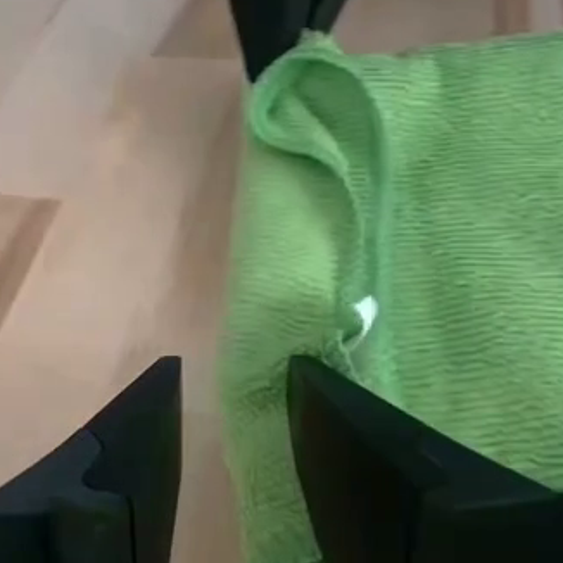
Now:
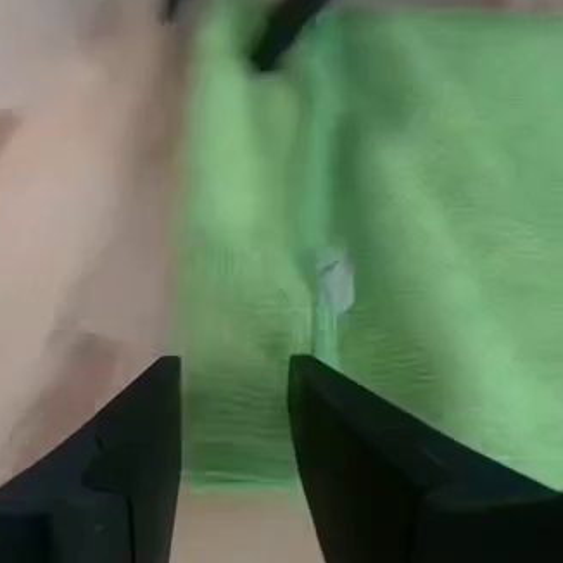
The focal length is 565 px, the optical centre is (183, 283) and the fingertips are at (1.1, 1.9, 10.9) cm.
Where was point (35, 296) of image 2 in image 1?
[89, 371]
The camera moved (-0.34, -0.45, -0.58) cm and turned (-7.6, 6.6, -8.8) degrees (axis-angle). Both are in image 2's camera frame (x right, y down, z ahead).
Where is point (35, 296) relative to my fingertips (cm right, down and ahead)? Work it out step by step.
Same point in image 1: (89, 371)
Lens distortion: small
Corrected for the turn = (89, 371) rotated by (7.6, -6.6, 8.8) degrees = (15, 276)
Parallax in x = 15 - 35 = -20 px
Pixels from centre = 15 - 183 = -168 px
Depth = (focal length * move right - pixels from centre * move ahead) / parallax = (565 * (-0.34) - (-168) * (-0.58)) / (-20) = (-192.1 - 97.44) / (-20) = -289.54 / (-20) = 14.5 cm
Right of the camera = (x - centre x) * depth / focal length = (35 - 183) * 14.5 / 565 = -3.8 cm
Down from the camera = (y - centre y) * depth / focal length = (296 - 283) * 14.5 / 565 = 0.3 cm
Offset = (right, down, depth) - fingertips = (-3.8, 0.3, 14.5) - (1.1, 1.9, 10.9) = (-4.9, -1.6, 3.6) cm
Between the fingers? no
